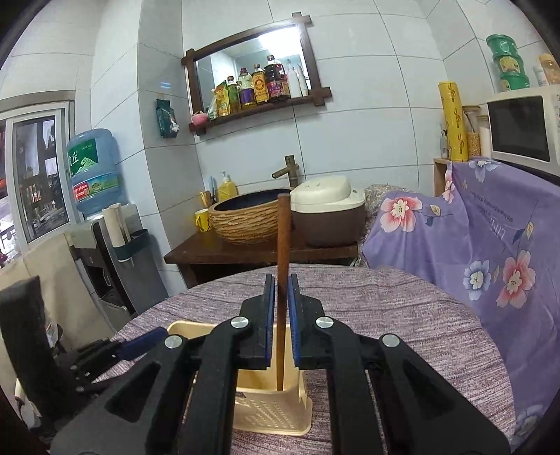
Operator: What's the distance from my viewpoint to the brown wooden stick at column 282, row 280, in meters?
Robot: It's about 0.12 m away.
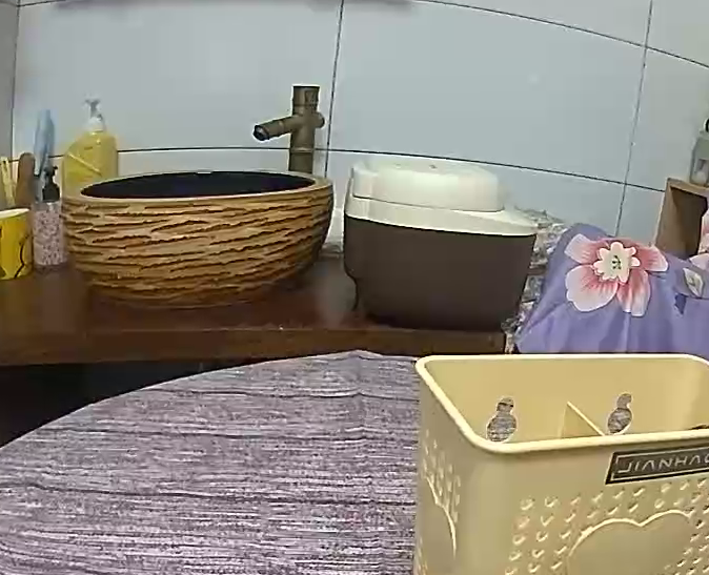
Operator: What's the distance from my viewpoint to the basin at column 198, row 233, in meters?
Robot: It's about 0.74 m away.
